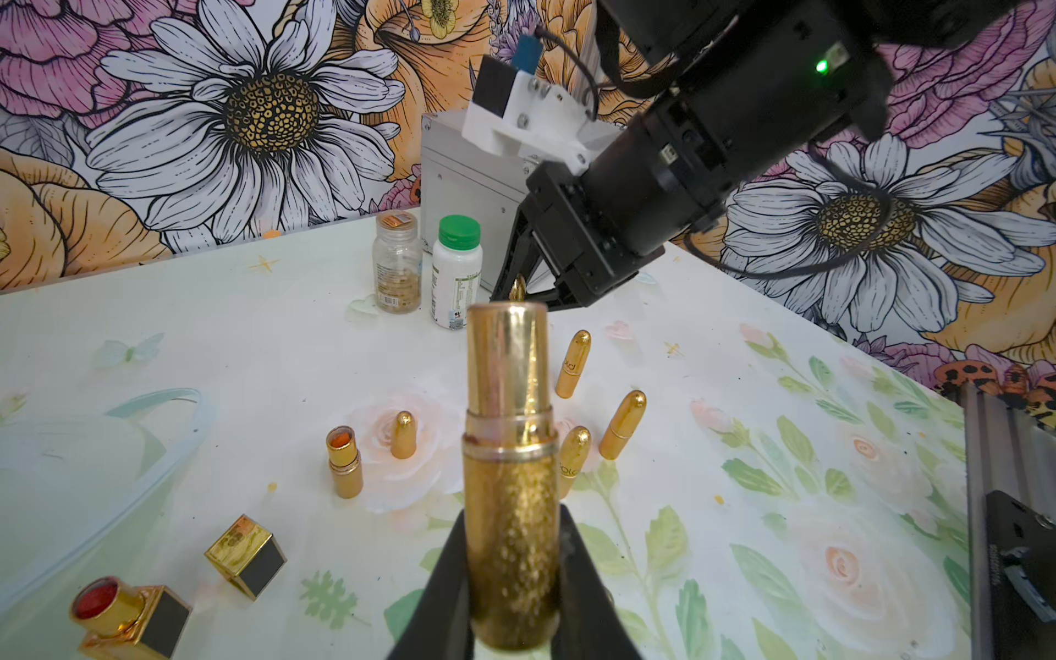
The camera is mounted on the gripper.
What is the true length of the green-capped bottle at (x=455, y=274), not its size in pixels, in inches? approximately 4.5 inches
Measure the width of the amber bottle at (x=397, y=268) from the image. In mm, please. approximately 49 millimeters
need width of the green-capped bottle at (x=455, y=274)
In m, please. approximately 0.048 meters
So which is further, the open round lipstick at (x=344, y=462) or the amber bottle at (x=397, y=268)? the amber bottle
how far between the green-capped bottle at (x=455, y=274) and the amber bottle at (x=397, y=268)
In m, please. approximately 0.064 meters
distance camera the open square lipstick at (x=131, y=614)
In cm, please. approximately 17.1 centimeters
